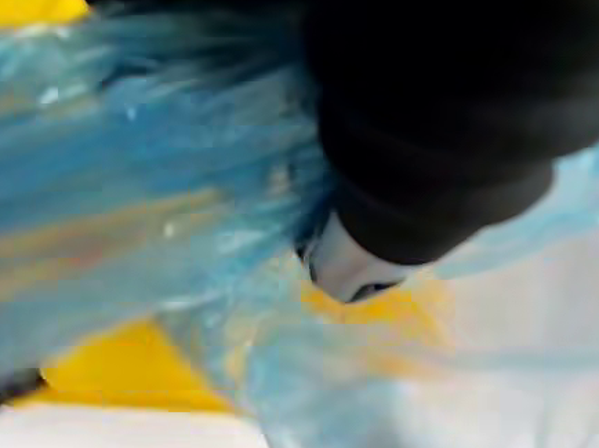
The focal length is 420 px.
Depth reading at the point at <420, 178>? 71 mm
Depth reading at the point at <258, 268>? 147 mm
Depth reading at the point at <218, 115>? 107 mm
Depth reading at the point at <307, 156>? 113 mm
